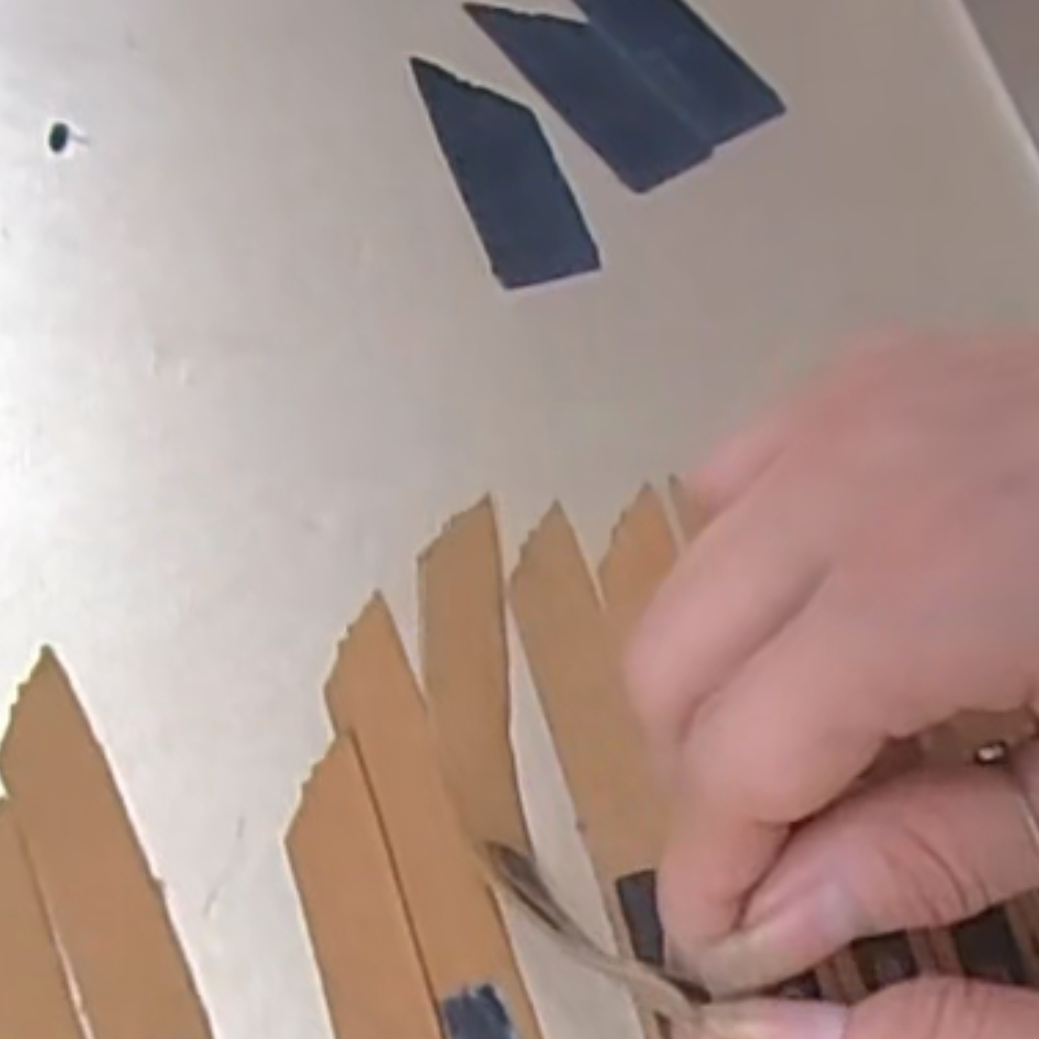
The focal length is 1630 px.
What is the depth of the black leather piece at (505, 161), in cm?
35.6
